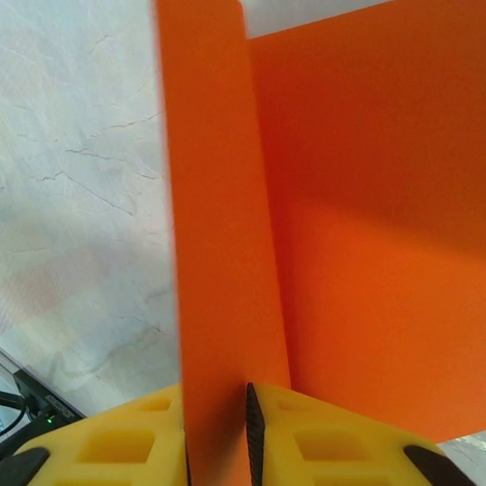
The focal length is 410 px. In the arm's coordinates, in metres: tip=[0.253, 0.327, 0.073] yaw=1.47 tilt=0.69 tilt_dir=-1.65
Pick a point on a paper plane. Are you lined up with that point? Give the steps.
Paper plane: pixel (388, 228)
Spot straight below the gripper: (335, 294)
Offset right in the image ≈ 0.011 m
Offset up in the image ≈ 0.026 m
Image right, in the arm's axes = (cos(yaw), sin(yaw)) = (cos(1.47), sin(1.47)) = (0.101, 0.995)
Image up, in the arm's axes = (-sin(yaw), cos(yaw)) = (-0.995, 0.101)
Move = offset right × image right + offset up × image up = 0.011 × (0.101, 0.995) + 0.026 × (-0.995, 0.101) = (-0.025, 0.014) m
Goal = tip + move = (0.253, 0.327) + (-0.025, 0.014) = (0.228, 0.341) m
Distance to move = √((-0.025)² + 0.014²) = 0.029 m
Lined up (within 0.02 m)? 0.029 ≥ 0.02, so no
